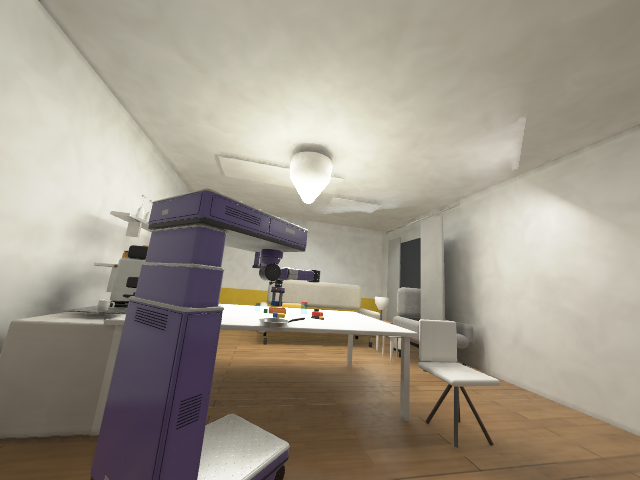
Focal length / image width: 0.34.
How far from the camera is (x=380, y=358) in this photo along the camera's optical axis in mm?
3915

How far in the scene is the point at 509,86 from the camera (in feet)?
6.78

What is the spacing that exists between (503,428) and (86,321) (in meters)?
3.44

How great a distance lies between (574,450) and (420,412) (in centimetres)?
109.2

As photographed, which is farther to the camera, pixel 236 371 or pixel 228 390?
pixel 236 371

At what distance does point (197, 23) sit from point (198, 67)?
0.42m

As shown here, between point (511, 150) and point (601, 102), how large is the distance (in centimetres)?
81.8

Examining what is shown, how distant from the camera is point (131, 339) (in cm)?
105.8

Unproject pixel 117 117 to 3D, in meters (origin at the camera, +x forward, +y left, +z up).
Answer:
(2.648, 2.244, 1.357)

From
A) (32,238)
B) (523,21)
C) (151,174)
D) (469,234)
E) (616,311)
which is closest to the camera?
(523,21)

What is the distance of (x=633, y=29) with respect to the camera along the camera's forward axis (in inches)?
61.98

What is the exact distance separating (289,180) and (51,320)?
128.63 inches

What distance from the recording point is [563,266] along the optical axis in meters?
2.82

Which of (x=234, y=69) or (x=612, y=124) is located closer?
(x=234, y=69)

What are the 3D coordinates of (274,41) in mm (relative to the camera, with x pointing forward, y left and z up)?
(1844, 351, 1532)

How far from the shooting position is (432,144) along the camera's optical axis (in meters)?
2.95

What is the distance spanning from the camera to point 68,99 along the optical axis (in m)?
2.02

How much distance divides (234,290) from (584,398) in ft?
19.78

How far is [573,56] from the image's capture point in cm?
177.5

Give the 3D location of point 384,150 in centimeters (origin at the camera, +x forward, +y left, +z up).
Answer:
(315.3, -85.1, 118.1)

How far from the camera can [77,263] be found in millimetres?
2339

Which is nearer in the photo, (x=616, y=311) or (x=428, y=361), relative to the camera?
(x=428, y=361)

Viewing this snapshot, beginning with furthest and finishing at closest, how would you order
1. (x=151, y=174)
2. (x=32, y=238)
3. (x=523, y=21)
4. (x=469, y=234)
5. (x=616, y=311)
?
(x=469, y=234), (x=151, y=174), (x=616, y=311), (x=32, y=238), (x=523, y=21)
